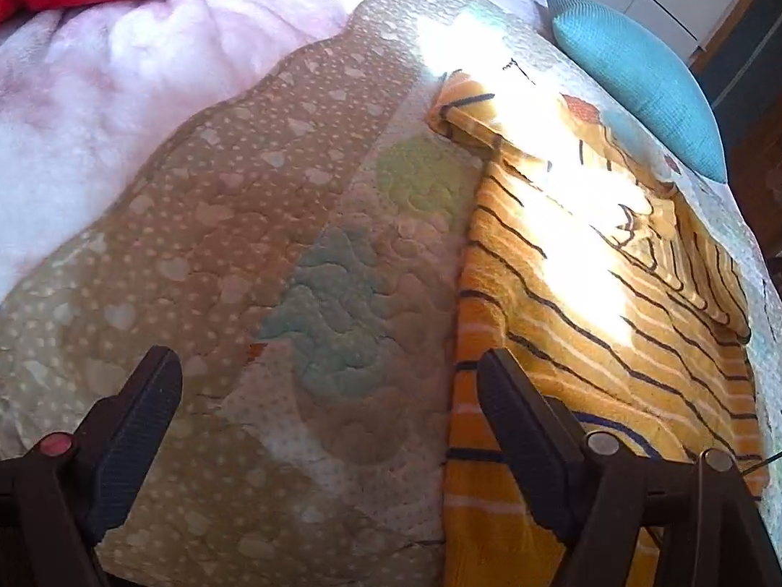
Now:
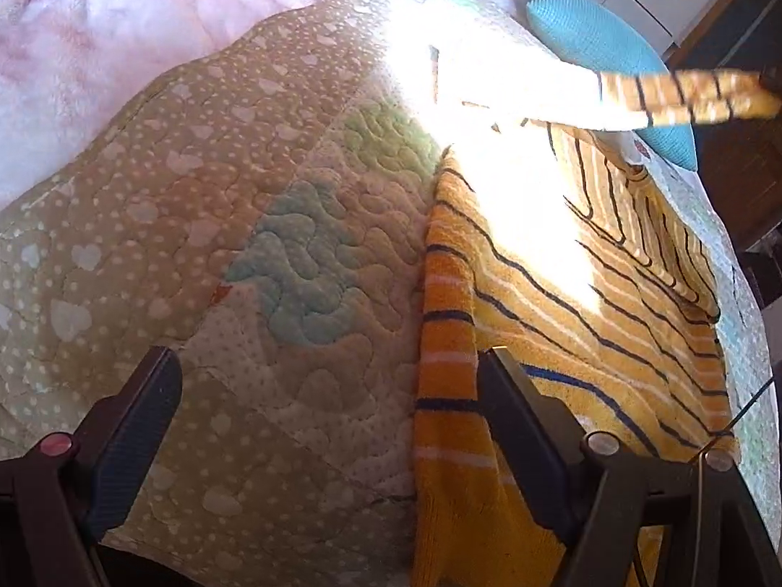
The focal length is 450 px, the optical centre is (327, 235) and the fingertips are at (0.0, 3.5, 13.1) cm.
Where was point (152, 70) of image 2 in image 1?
[179, 114]
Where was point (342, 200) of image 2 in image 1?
[374, 246]
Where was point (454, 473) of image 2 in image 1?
[483, 520]
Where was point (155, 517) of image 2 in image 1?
[191, 559]
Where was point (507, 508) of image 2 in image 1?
[532, 547]
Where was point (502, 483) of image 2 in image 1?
[528, 525]
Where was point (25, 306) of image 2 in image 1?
[60, 364]
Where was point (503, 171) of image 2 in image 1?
[536, 204]
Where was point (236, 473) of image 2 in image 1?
[271, 522]
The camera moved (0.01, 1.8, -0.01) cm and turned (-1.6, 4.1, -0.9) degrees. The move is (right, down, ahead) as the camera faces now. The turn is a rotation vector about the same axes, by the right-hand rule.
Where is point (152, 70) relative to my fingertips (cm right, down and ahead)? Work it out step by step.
Match in image 1: (179, 114)
Lens distortion: too large to triangulate
Estimated depth: about 24.4 cm
Right of the camera: about -10.5 cm
Down from the camera: about -10.0 cm
Offset = (right, down, depth) - fingertips = (-10.5, -10.0, 24.4) - (0.0, 3.5, 13.1) = (-10.5, -13.5, 11.3) cm
Between the fingers? no
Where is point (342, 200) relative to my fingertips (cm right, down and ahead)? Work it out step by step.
Match in image 1: (374, 246)
Lens distortion: small
With the camera's turn undone = (374, 246) rotated by (1.6, -4.1, 0.9) degrees = (342, 234)
Disparity in y = 234 - 200 = 34 px
Pixels from centre = 234 - 235 = -1 px
Depth = (focal length * move down - pixels from centre * move ahead) / disparity = (450 * 1.8 - (-1) * (-0.01)) / 34 = (810 - 0.01) / 34 = 809.99 / 34 = 23.8 cm
Right of the camera = (x - centre x) * depth / focal length = (342 - 327) * 23.8 / 450 = 0.8 cm
Down from the camera = (y - centre y) * depth / focal length = (200 - 235) * 23.8 / 450 = -1.9 cm
Offset = (right, down, depth) - fingertips = (0.8, -1.9, 23.8) - (0.0, 3.5, 13.1) = (0.8, -5.4, 10.7) cm
Between the fingers? no
